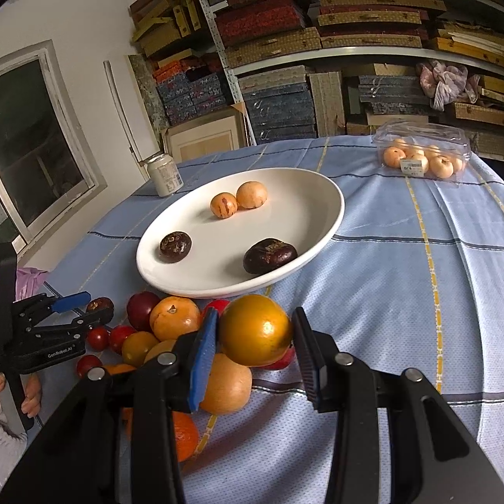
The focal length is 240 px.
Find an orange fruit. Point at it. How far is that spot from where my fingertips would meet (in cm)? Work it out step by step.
Where the fingertips would meet: pixel (256, 320), depth ≈ 12.9 cm
Orange fruit: pixel (254, 326), depth ≈ 10.0 cm
Forward = object depth - fingertip depth = 10.0 - 12.9 = -2.9 cm
Right of the fingertips ≈ -0.1 cm
Down from the fingertips ≈ -0.6 cm
Distance = √(forward² + right² + down²) = √((-2.9)² + (-0.1)² + (-0.6)²) = 3.0 cm
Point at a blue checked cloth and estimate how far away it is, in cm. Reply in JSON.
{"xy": [444, 278], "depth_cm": 16.5}
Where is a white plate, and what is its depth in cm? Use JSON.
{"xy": [301, 212], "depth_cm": 28.8}
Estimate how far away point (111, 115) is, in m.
1.12
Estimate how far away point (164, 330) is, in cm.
17.2
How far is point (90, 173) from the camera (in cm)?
116.4
